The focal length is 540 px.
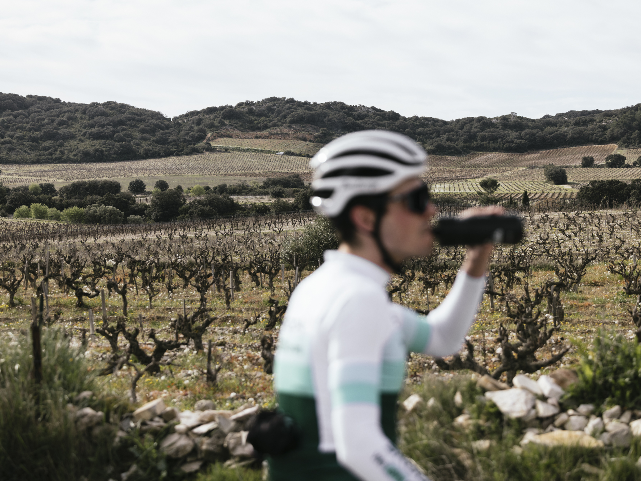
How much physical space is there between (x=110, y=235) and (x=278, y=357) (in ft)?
209

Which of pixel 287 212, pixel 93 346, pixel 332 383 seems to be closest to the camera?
pixel 332 383

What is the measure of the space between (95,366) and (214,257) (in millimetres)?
20735

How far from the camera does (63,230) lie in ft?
206

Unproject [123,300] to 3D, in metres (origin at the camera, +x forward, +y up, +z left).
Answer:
(18.74, -2.10, 6.89)

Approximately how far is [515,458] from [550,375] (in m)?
1.71

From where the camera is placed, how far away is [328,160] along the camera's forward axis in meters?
1.96

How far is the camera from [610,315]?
1634 centimetres

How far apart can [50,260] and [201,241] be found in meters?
21.5

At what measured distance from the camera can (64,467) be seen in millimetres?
4542

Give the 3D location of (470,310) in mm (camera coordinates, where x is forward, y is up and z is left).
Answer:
(2398, -311, -667)

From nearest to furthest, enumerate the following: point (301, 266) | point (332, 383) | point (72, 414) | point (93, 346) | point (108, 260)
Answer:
point (332, 383) → point (72, 414) → point (93, 346) → point (301, 266) → point (108, 260)

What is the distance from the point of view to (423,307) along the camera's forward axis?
19.3 meters

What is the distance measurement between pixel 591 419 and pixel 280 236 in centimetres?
4668

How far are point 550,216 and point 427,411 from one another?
5901 centimetres

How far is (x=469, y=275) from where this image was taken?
2.34 m

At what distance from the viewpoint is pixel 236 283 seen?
25824 mm

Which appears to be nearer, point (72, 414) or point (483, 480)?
point (483, 480)

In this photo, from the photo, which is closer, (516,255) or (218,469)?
(218,469)

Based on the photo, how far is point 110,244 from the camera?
50.9 meters

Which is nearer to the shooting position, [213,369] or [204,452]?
[204,452]

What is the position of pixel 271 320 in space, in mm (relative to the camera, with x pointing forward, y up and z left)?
(15155, -2262, 1384)

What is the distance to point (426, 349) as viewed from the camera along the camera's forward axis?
2.32 meters
